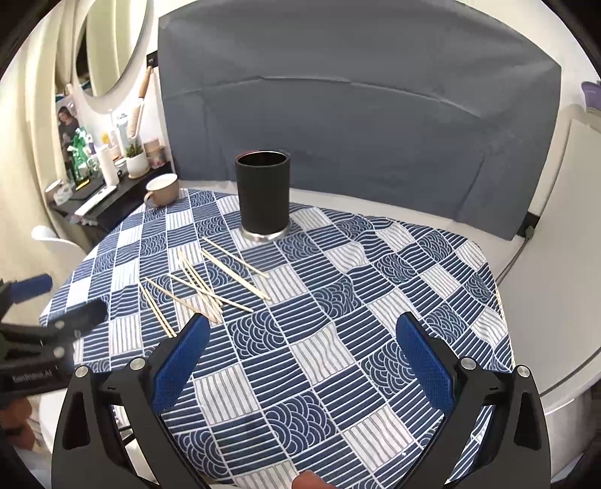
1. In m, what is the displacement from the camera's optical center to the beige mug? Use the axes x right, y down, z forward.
(-0.373, -0.168, 0.543)
